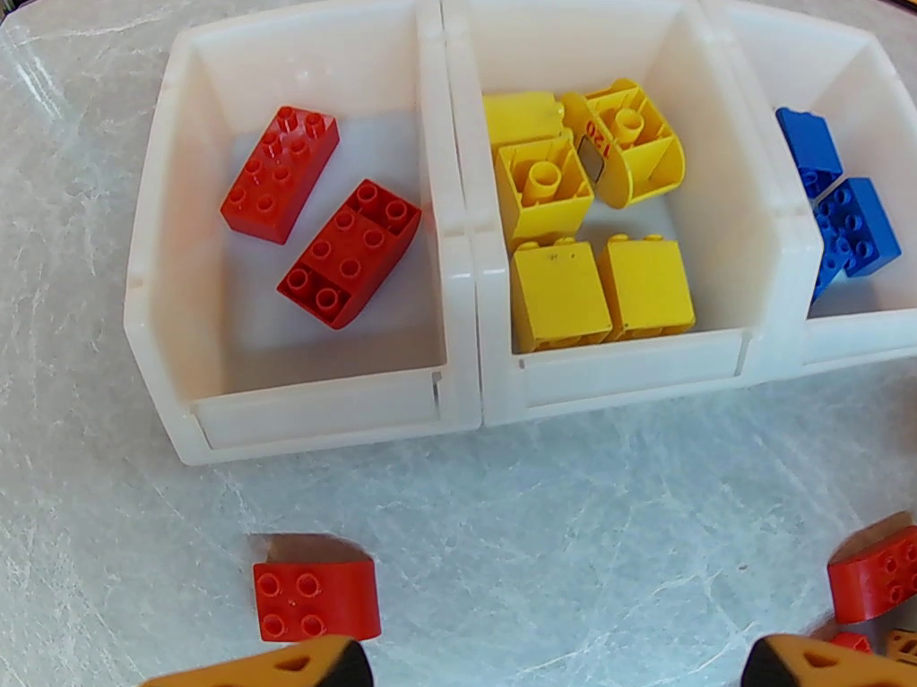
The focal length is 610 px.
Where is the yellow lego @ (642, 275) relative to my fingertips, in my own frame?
5.3 centimetres to the right, 0.4 centimetres up and 16.9 centimetres forward, gripper frame.

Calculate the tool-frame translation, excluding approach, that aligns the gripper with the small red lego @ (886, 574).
To center the small red lego @ (886, 574) on the tool axis, the gripper moves 17.4 centimetres to the right and 11.6 centimetres down.

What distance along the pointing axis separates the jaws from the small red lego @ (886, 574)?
The small red lego @ (886, 574): 9.8 centimetres.

